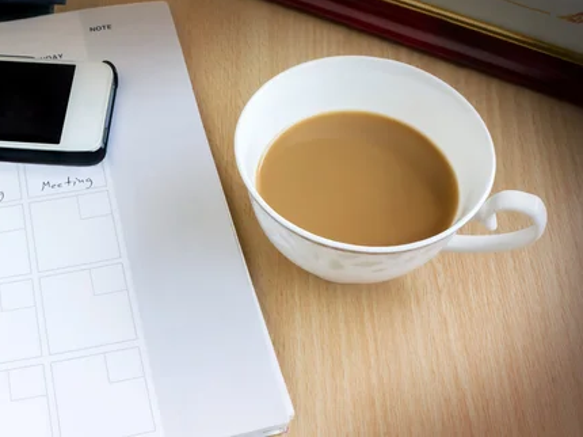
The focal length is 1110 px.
Input: Is the width of the white cup of coffee above 4 cm?
Output: Yes
Input: the depth at the white cup of coffee (centimeters)? Leave out the unit.
Output: 47.3
Input: Which is bigger, the white cup of coffee or the cup handle?
Output: white cup of coffee
